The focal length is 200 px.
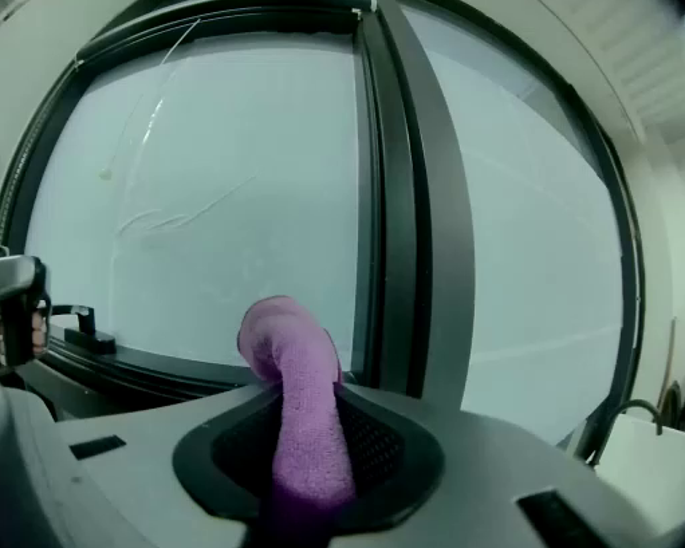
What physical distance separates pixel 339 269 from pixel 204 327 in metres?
0.200

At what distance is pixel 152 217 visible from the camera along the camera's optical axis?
22.5 cm

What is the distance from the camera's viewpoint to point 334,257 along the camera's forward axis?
263 mm

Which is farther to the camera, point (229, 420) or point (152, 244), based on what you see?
point (152, 244)

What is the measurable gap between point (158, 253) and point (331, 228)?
0.253m

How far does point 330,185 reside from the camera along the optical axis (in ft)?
0.886

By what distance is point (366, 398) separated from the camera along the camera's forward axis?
79 mm

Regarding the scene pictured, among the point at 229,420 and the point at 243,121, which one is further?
the point at 243,121

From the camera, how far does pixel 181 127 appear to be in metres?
0.243

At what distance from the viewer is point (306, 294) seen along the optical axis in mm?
259

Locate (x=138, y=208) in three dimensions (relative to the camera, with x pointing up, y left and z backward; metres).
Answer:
(0.109, 0.318, -0.222)

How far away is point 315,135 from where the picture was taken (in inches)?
10.81

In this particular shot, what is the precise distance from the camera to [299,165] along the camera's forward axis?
0.874 ft

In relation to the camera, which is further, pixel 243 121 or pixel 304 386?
pixel 243 121

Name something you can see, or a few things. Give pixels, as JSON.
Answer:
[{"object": "black latch", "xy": [79, 332]}, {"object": "cloth", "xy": [299, 369]}]

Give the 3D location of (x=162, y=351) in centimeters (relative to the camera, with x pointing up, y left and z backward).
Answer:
(-11.0, 25.4, -21.2)

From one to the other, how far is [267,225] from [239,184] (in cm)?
7.8

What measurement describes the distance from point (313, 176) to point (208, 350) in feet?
0.924
